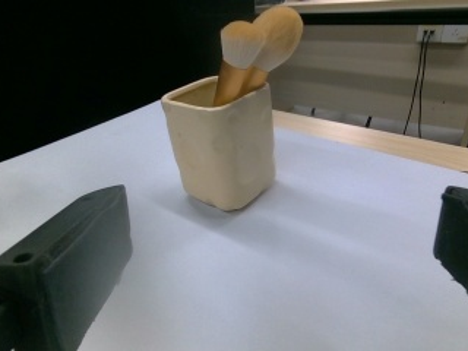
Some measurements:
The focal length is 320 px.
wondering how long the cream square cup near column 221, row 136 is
Approximately 139 millimeters.
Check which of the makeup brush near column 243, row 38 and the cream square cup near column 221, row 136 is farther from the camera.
The farther one is the cream square cup.
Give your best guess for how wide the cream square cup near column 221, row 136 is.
roughly 96 millimeters
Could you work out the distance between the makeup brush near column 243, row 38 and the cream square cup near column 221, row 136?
That's roughly 77 millimeters.
